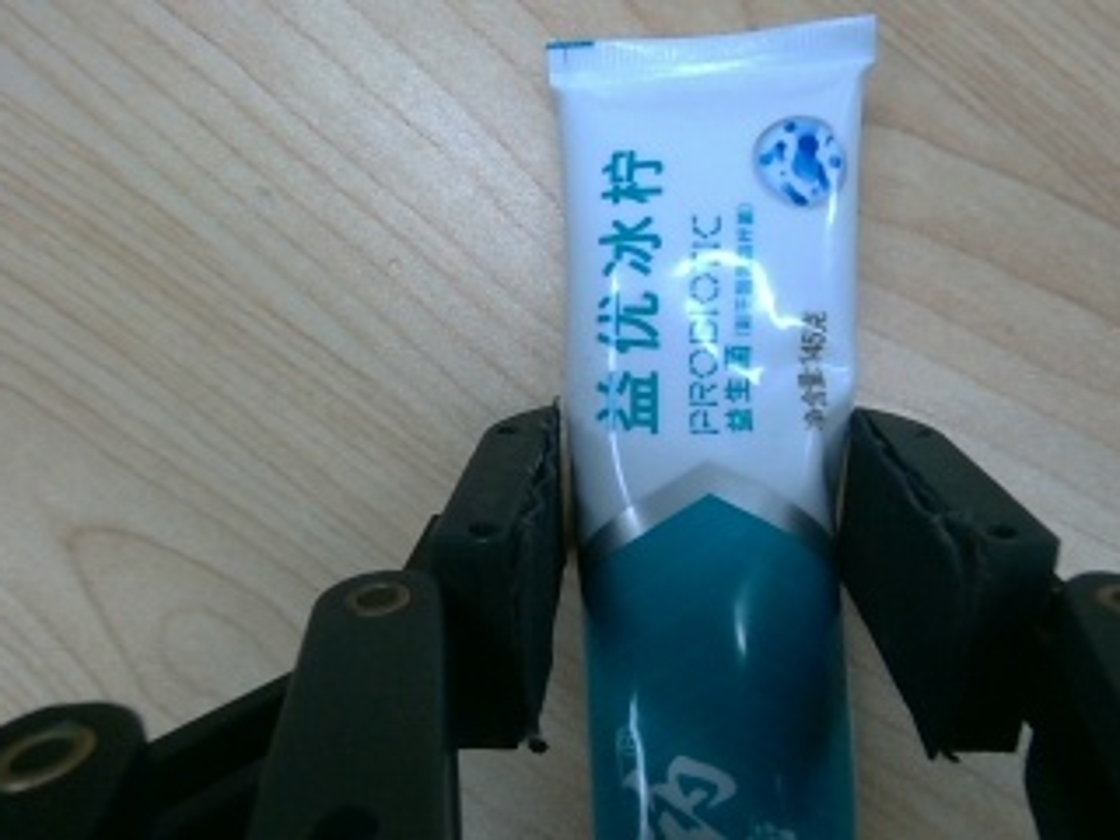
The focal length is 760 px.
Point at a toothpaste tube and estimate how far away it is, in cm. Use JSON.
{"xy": [708, 120], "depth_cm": 10.1}
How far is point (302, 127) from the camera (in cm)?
11.8
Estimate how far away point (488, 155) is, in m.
0.116
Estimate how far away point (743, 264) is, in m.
0.098
